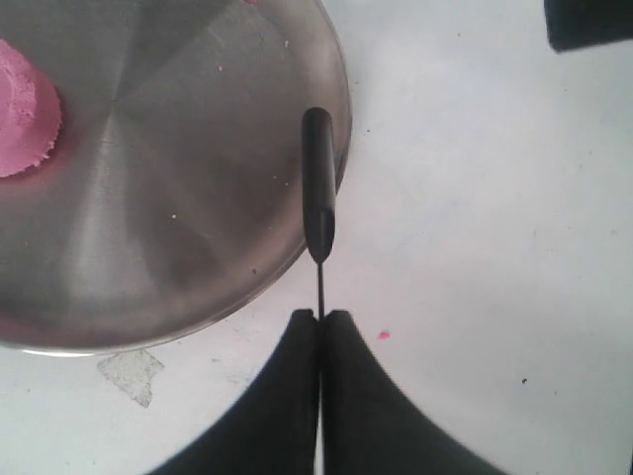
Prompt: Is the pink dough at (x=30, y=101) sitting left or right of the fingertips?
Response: Left

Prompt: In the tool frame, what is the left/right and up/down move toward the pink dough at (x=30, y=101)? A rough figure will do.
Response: 13 centimetres left, 4 centimetres up

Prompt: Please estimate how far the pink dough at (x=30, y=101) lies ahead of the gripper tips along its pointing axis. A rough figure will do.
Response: 13 centimetres

